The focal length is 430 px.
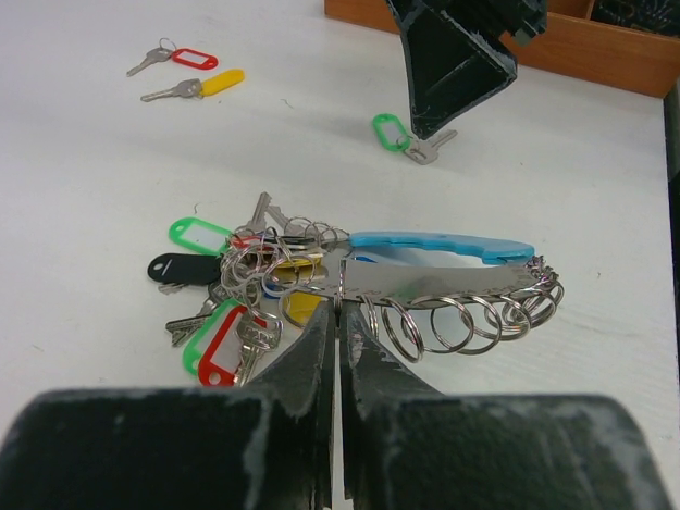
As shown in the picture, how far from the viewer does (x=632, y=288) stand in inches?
10.06

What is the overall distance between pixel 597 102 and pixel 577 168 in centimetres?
9.9

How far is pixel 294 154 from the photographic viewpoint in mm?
325

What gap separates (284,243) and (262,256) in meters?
0.011

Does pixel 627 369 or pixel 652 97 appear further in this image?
pixel 652 97

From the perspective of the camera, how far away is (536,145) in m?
0.336

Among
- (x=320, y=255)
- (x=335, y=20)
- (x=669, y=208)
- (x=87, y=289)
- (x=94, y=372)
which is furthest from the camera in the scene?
(x=335, y=20)

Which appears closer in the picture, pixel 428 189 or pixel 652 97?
pixel 428 189

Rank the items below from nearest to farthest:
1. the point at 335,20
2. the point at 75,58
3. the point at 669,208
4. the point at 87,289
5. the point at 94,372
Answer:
1. the point at 94,372
2. the point at 87,289
3. the point at 669,208
4. the point at 75,58
5. the point at 335,20

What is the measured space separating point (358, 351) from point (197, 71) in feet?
1.251

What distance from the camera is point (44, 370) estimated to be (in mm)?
220

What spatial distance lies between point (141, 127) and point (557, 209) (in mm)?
325

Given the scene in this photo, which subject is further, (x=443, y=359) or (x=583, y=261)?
(x=583, y=261)

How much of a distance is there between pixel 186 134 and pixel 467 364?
271 millimetres

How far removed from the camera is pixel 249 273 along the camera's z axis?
19.6 cm

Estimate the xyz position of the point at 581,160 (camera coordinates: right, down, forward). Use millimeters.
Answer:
(188, -74, 326)

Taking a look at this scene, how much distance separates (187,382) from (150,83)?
29.1 cm

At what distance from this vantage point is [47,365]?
8.74 inches

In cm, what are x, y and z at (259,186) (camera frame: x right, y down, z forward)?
(-5.7, -4.9, 30.4)

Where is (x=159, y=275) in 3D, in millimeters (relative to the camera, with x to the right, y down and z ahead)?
(-107, 12, 252)

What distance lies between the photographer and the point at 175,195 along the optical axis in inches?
11.73

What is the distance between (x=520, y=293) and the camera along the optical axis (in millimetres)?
162

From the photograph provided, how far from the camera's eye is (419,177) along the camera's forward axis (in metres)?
0.311
